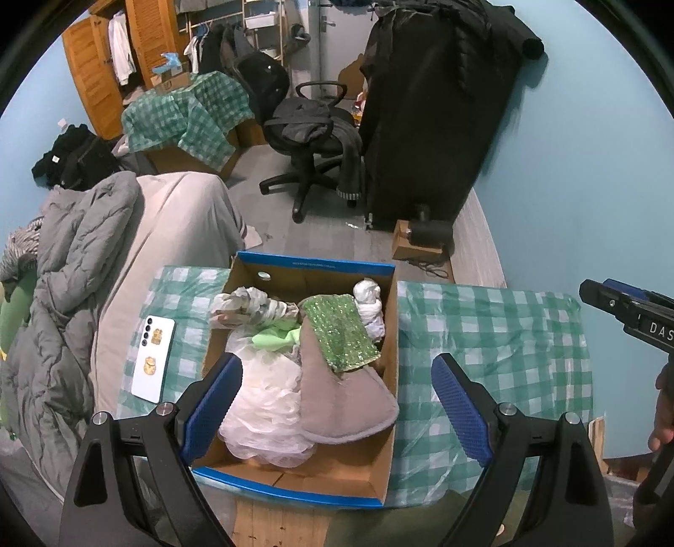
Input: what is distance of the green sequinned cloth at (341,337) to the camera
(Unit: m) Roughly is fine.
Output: 0.31
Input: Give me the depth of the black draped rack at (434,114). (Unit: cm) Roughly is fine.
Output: 73
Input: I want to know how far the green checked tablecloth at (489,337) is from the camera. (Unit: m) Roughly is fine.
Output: 0.40
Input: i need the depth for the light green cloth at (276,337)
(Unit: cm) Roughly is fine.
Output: 31
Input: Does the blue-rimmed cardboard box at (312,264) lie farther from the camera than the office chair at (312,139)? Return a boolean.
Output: false
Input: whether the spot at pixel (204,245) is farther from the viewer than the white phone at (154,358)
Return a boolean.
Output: true
